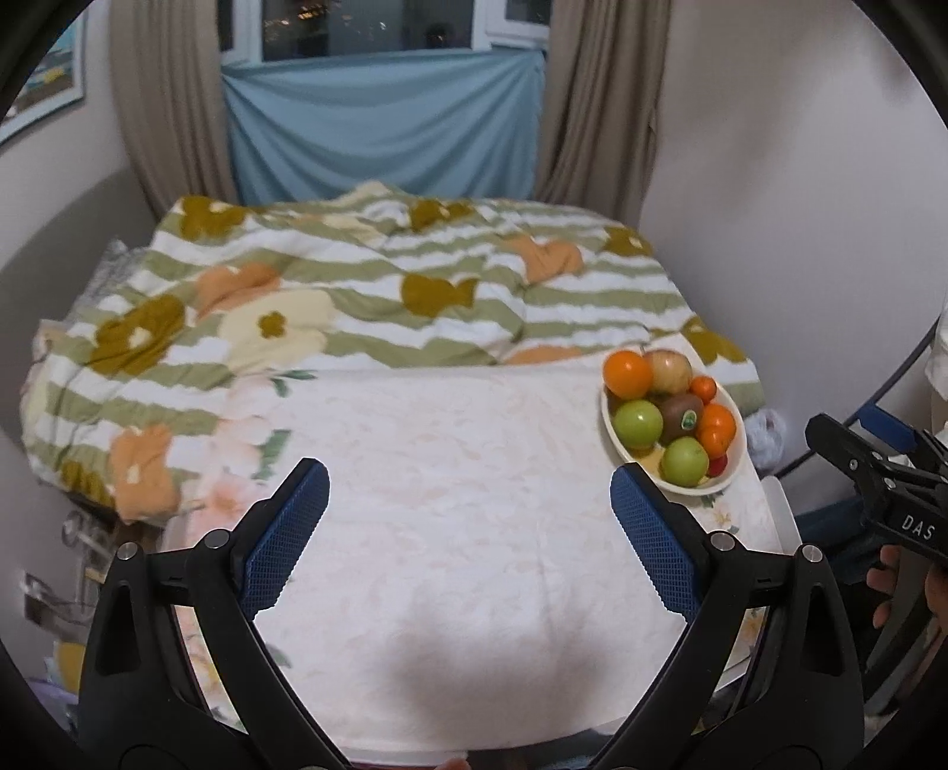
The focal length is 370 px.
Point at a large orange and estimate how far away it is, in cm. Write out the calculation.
Pixel: (627, 372)
Edge pixels: (627, 350), (627, 400)
Size in pixels = 400 − 350 = 50 px
Physical size ≈ 5.2 cm
Distance from the camera = focal length × physical size ÷ size in pixels = 370 × 5.2 ÷ 50 = 38.5 cm
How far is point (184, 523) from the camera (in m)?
0.255
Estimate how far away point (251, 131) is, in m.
1.077
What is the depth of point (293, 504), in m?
0.083
